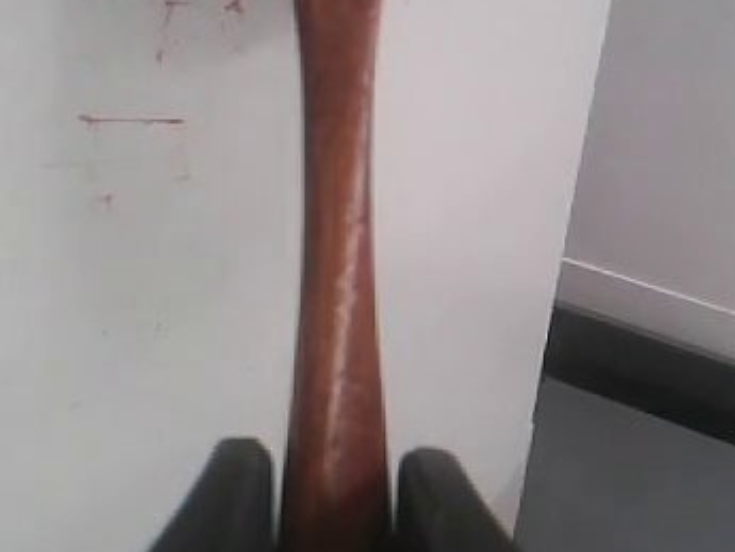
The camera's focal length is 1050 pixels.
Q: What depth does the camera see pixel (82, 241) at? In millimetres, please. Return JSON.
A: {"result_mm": 297}
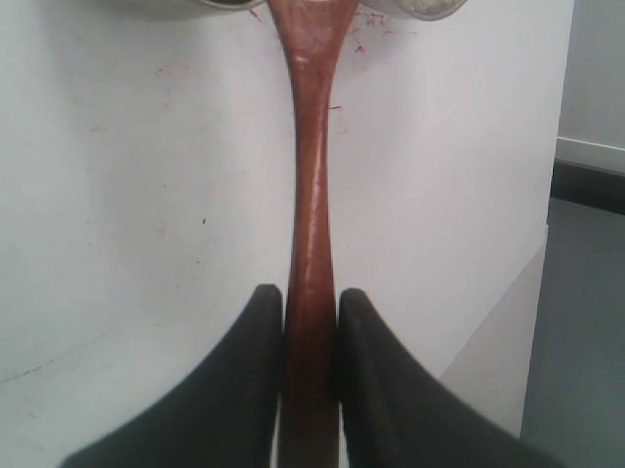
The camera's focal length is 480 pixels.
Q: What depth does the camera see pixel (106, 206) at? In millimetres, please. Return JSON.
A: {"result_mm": 228}
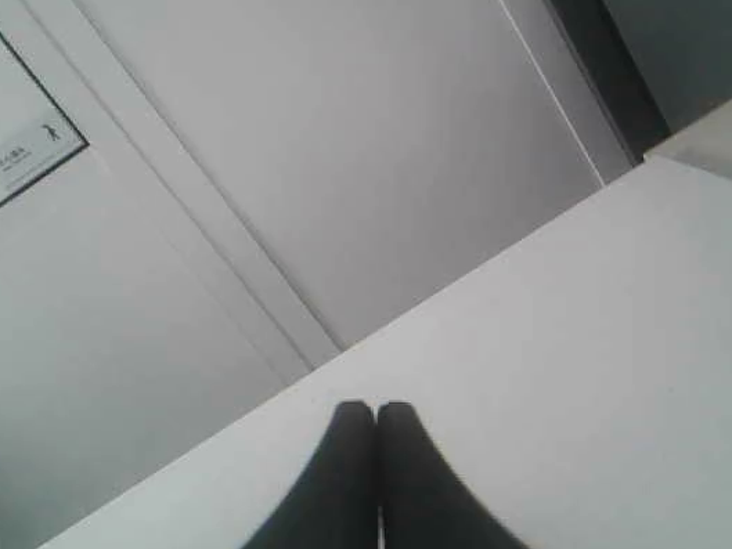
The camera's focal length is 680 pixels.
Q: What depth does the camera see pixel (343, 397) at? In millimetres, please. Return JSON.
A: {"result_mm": 107}
